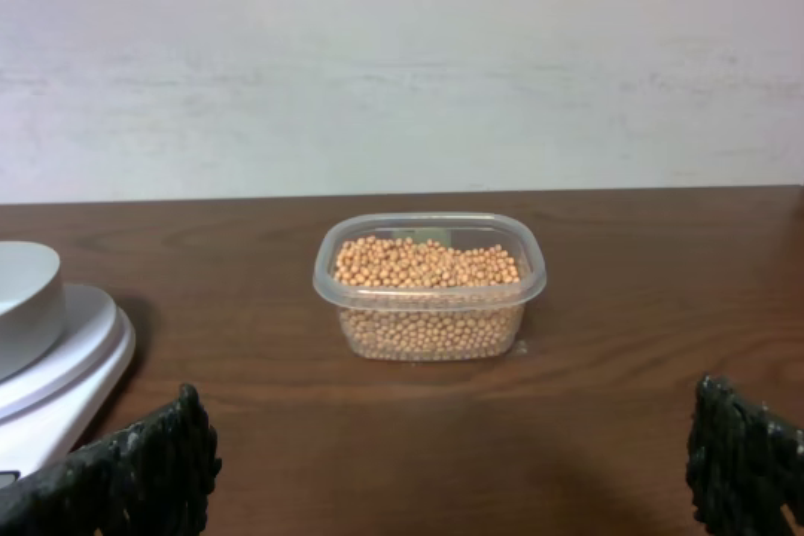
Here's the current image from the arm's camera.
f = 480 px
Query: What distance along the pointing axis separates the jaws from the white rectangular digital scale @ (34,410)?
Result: 0.146 metres.
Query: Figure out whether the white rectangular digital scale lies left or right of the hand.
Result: Left.
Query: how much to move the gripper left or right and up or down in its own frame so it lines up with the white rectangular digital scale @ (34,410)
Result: Left by 0.239 metres / down by 0.122 metres.
